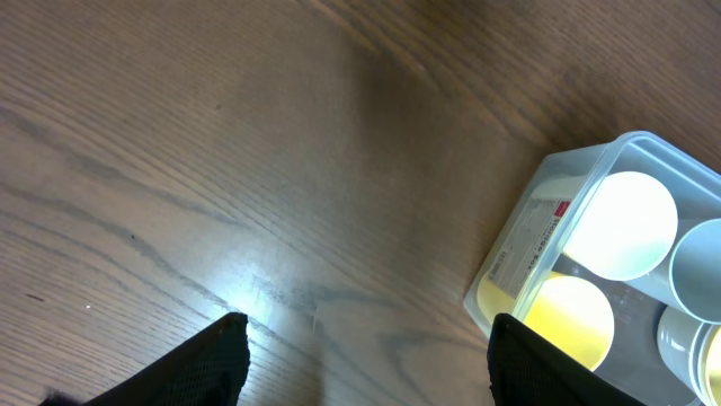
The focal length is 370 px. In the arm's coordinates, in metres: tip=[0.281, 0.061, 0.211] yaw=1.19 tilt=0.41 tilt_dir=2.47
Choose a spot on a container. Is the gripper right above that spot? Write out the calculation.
Container: pixel (542, 221)
Going straight down, the gripper lands at: (329, 225)
Error right in the picture: about 0.153 m
Error up in the picture: about 0.010 m
Picture right, in the arm's axes = (cos(yaw), sin(yaw)) = (cos(1.19), sin(1.19)) = (0.372, 0.928)
Picture up, in the arm's axes = (-sin(yaw), cos(yaw)) = (-0.928, 0.372)
Move = error right * picture right + error up * picture up = 0.153 * (0.372, 0.928) + 0.010 * (-0.928, 0.372) = (0.048, 0.146) m
Target = tip + move = (0.281, 0.061) + (0.048, 0.146) = (0.329, 0.207) m
Length of the move = sqrt(0.048^2 + 0.146^2) = 0.154 m
Lined up (within 0.02 m)? 0.154 >= 0.02, so no
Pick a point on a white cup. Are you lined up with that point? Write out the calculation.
White cup: pixel (682, 283)
Going straight down, the gripper lands at: (329, 225)
Error right in the picture: about 0.253 m
Error up in the picture: about -0.033 m
Picture right, in the arm's axes = (cos(yaw), sin(yaw)) = (cos(1.19), sin(1.19)) = (0.372, 0.928)
Picture up, in the arm's axes = (-sin(yaw), cos(yaw)) = (-0.928, 0.372)
Move = error right * picture right + error up * picture up = 0.253 * (0.372, 0.928) + (-0.033) * (-0.928, 0.372) = (0.125, 0.223) m
Target = tip + move = (0.281, 0.061) + (0.125, 0.223) = (0.406, 0.284) m
Length of the move = sqrt(0.125^2 + 0.223^2) = 0.256 m
Lined up (within 0.02 m)? 0.256 >= 0.02, so no
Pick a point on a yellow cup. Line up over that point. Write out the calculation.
Yellow cup: pixel (569, 317)
Going straight down, the gripper lands at: (329, 225)
Error right in the picture: about 0.165 m
Error up in the picture: about -0.055 m
Picture right, in the arm's axes = (cos(yaw), sin(yaw)) = (cos(1.19), sin(1.19)) = (0.372, 0.928)
Picture up, in the arm's axes = (-sin(yaw), cos(yaw)) = (-0.928, 0.372)
Move = error right * picture right + error up * picture up = 0.165 * (0.372, 0.928) + (-0.055) * (-0.928, 0.372) = (0.112, 0.133) m
Target = tip + move = (0.281, 0.061) + (0.112, 0.133) = (0.393, 0.194) m
Length of the move = sqrt(0.112^2 + 0.133^2) = 0.174 m
Lined up before moving (within 0.02 m)? 0.174 >= 0.02, so no
